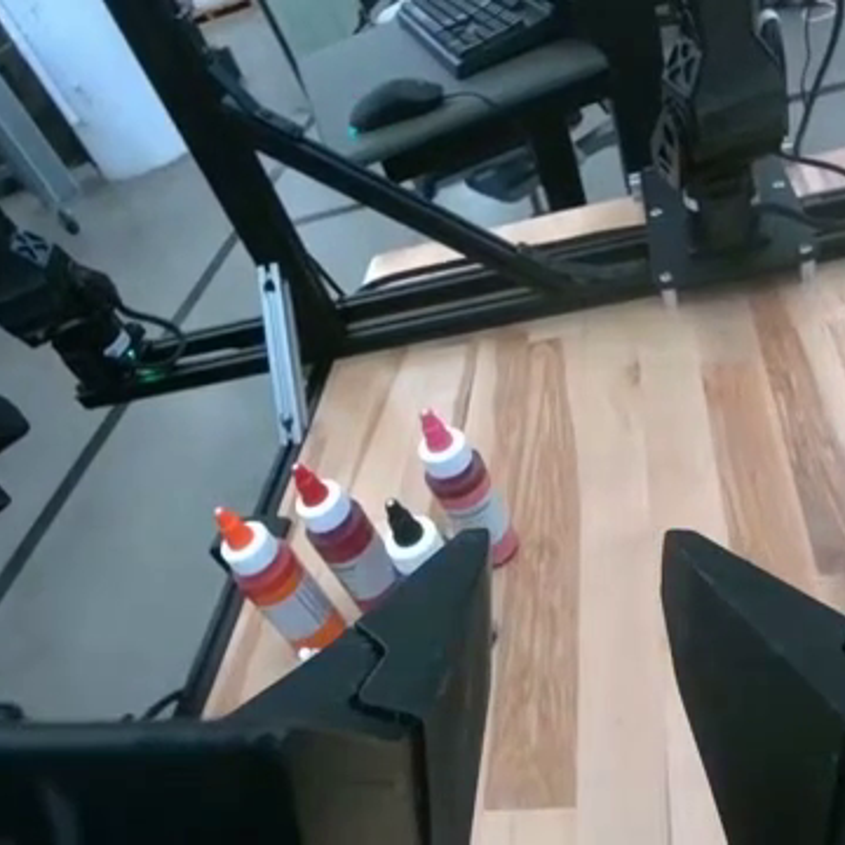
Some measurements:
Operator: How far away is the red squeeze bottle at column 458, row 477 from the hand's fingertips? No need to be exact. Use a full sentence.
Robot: Measured from the fingertips, the red squeeze bottle at column 458, row 477 is 12 inches away.
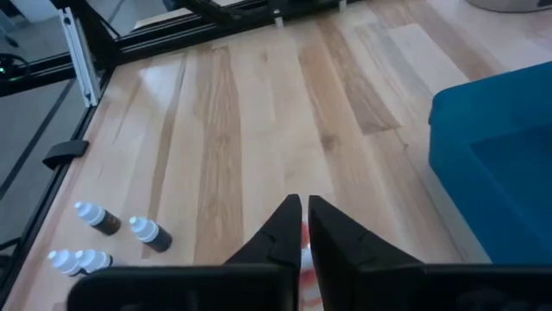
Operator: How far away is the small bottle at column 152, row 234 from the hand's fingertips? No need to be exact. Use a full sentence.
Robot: Measured from the fingertips, the small bottle at column 152, row 234 is 7 inches away.
